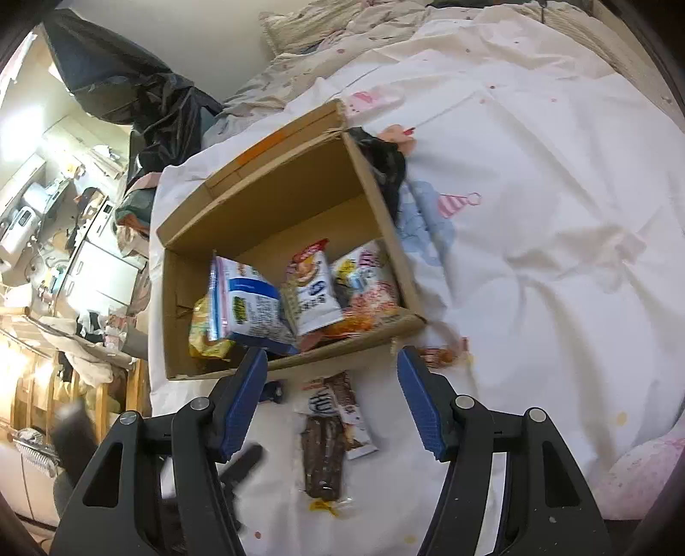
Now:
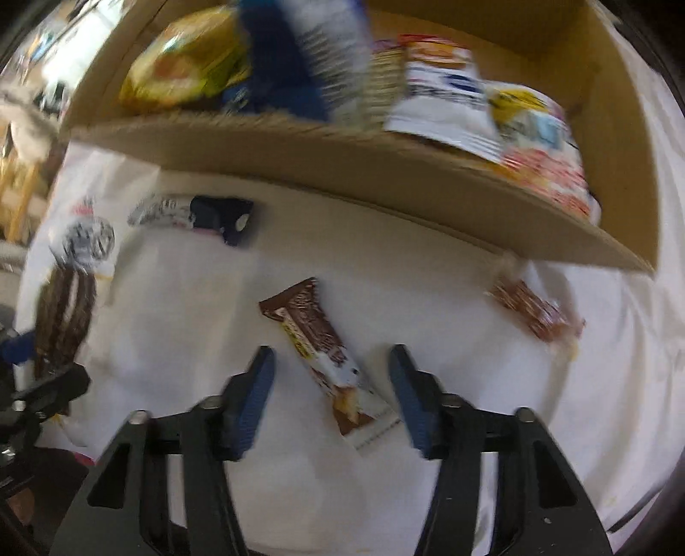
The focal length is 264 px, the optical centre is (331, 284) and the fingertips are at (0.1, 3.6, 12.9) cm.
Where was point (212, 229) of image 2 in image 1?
[267, 400]
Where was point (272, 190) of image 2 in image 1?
[284, 371]
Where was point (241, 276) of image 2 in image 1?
[290, 414]
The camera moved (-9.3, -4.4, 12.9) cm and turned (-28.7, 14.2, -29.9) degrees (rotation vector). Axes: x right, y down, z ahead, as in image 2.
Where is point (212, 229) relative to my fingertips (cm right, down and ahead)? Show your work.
Same point in image 1: (267, 400)
Lens distortion: too large to triangulate
Depth ≈ 13.5 cm
Right of the camera ≈ -6.6 cm
Down from the camera ≈ -3.1 cm
Offset = (right, down, depth) − fingertips = (-6.6, -3.1, 13.5) − (0.1, 3.6, 12.9) = (-6.7, -6.7, 0.6) cm
Between the fingers? no
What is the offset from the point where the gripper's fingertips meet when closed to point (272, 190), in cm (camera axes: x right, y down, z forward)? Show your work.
Same point in image 1: (284, 371)
Lens distortion: small
With the camera's turn undone = (284, 371) rotated by (28.7, -14.2, 29.9) degrees = (209, 186)
Parallax in x = 209 − 272 = -63 px
Pixels from centre = 209 − 331 = -122 px
Depth = (focal length × move right − pixels from centre × move ahead) ÷ parallax = (264 × (-9.3) − (-122) × 12.9) ÷ (-63) = (-2455.2 − (-1573.8)) ÷ (-63) = -881.4 ÷ (-63) = 14.0 cm
Right of the camera ≈ -3.4 cm
Down from the camera ≈ -5.4 cm
Offset = (right, down, depth) − fingertips = (-3.4, -5.4, 14.0) − (0.1, 3.6, 12.9) = (-3.5, -9.0, 1.1) cm
Between the fingers? no
